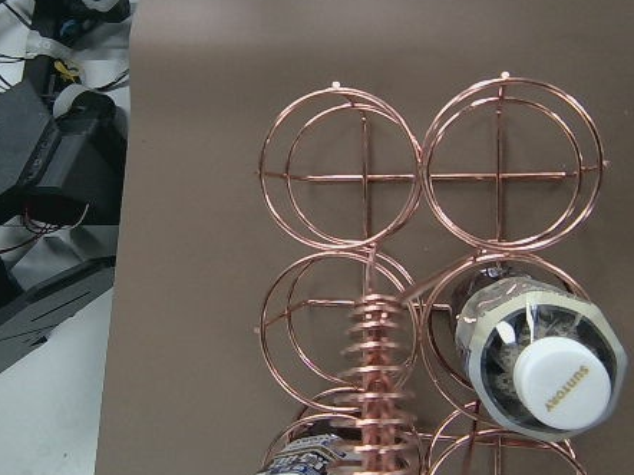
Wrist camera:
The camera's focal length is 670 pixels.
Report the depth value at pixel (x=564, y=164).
Approximately 0.44 m

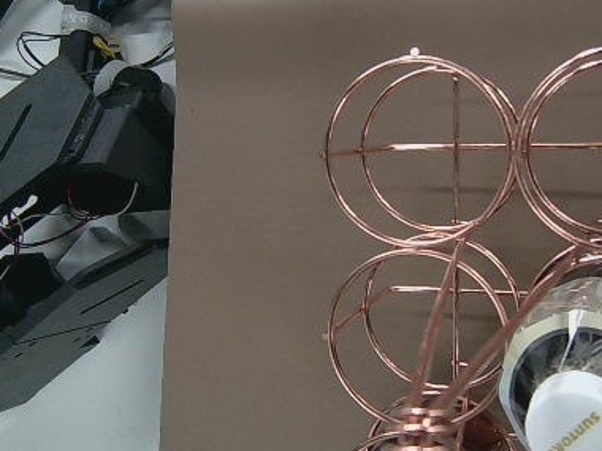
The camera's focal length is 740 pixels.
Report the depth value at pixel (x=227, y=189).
Approximately 0.52 m

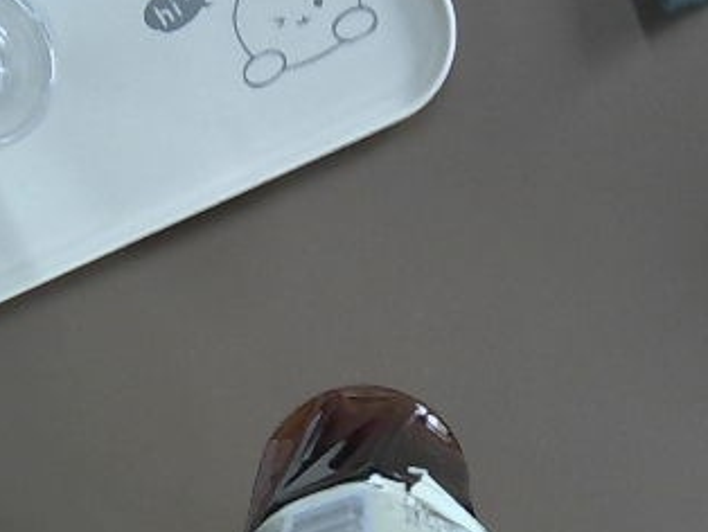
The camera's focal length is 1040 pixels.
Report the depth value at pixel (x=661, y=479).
Approximately 0.46 m

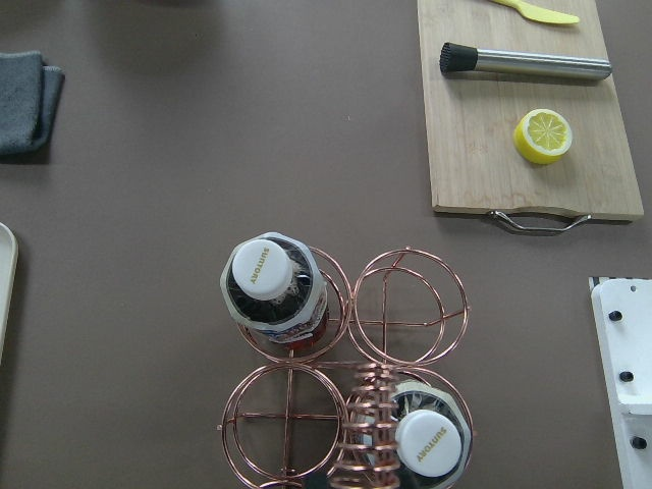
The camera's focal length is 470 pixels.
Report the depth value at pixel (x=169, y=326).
Approximately 0.44 m

